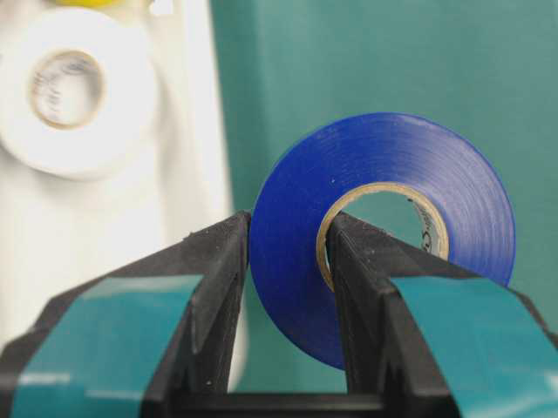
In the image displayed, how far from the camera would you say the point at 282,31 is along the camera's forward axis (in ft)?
0.865

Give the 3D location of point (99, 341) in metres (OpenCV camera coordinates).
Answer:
(-0.022, 0.018, 0.072)

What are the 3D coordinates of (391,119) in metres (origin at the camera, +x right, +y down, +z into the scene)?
(0.029, -0.021, 0.135)

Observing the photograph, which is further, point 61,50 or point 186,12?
point 61,50

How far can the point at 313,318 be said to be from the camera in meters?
0.142

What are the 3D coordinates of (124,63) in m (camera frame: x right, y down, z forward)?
(-0.066, -0.064, 0.250)

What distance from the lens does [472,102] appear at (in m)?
0.245

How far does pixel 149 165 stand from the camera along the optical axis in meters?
0.261

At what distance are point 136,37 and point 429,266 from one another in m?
0.218

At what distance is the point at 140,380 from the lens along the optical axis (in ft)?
0.225

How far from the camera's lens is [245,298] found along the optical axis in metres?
0.247

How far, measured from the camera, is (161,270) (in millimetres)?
101

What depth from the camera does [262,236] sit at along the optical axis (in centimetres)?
14.0

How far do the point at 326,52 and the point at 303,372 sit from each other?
0.476ft

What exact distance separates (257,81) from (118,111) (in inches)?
2.59

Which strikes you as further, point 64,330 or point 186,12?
point 186,12

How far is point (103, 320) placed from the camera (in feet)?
0.249

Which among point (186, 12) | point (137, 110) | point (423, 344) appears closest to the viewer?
point (423, 344)

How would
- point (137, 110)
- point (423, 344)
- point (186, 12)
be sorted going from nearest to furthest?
point (423, 344), point (186, 12), point (137, 110)

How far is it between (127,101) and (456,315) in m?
0.202

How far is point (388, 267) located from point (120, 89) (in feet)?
0.611

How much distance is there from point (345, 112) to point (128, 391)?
20.4 centimetres
